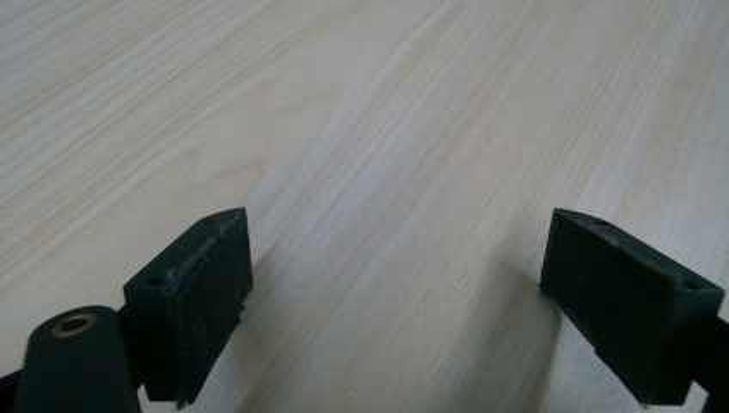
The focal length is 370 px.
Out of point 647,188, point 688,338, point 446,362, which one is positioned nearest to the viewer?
point 688,338

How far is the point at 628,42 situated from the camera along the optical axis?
0.150 metres

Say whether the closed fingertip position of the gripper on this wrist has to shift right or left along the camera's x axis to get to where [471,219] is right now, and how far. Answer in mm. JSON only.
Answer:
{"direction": "right", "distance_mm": 22}

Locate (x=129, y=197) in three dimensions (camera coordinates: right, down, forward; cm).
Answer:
(-7.3, -0.3, 11.6)

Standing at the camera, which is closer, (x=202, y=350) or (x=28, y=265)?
(x=202, y=350)

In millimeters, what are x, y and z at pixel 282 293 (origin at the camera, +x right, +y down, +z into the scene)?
(-22, 24, 102)

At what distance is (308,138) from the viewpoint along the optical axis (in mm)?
127

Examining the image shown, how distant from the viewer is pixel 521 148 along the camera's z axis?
125 millimetres

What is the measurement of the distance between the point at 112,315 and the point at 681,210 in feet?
0.495

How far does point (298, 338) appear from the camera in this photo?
3.82 inches

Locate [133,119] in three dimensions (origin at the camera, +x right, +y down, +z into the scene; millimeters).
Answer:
(-81, -30, 130)

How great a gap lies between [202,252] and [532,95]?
12.4 cm

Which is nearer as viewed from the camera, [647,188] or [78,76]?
[647,188]

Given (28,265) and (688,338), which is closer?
(688,338)

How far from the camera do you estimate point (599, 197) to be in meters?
0.117

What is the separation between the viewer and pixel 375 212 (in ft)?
0.373

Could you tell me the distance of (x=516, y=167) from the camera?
12.2 cm

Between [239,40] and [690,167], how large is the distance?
0.169 metres

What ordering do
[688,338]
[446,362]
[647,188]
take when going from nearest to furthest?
[688,338] < [446,362] < [647,188]

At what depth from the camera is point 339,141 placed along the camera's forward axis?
0.413ft

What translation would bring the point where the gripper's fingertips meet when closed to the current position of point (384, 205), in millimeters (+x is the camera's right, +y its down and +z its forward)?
(-4, -7, 3)

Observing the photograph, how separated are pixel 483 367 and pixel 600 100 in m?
0.106

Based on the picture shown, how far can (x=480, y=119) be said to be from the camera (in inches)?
5.15

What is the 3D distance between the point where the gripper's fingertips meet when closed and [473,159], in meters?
0.036

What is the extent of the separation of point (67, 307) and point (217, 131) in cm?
6.7

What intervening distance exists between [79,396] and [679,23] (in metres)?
0.224

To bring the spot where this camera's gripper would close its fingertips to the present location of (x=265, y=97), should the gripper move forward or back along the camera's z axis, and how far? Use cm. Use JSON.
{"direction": "forward", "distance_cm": 2.3}
